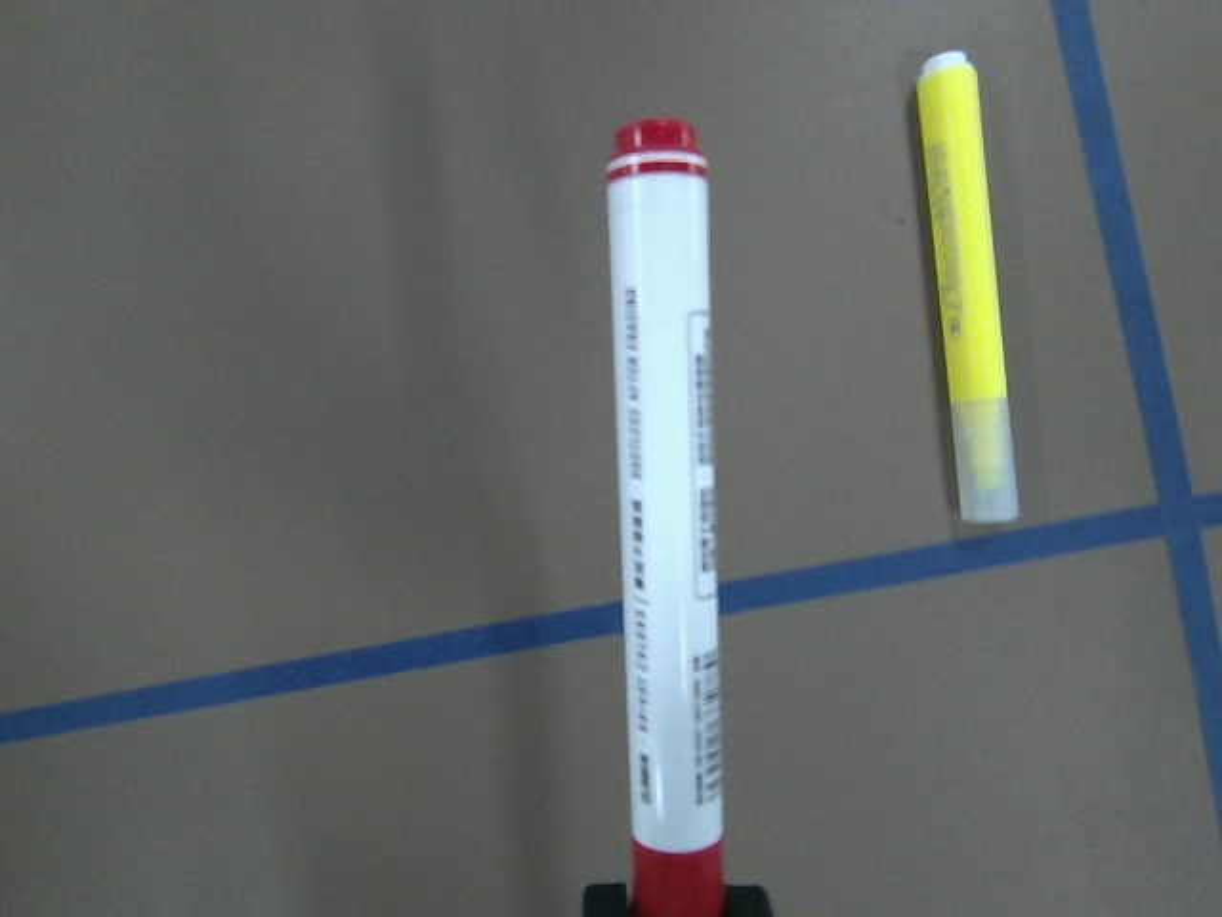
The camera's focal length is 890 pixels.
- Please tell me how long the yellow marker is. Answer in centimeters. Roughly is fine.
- It's 13 centimeters long.
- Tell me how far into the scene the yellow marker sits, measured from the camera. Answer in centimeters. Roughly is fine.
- It's about 24 centimeters away.
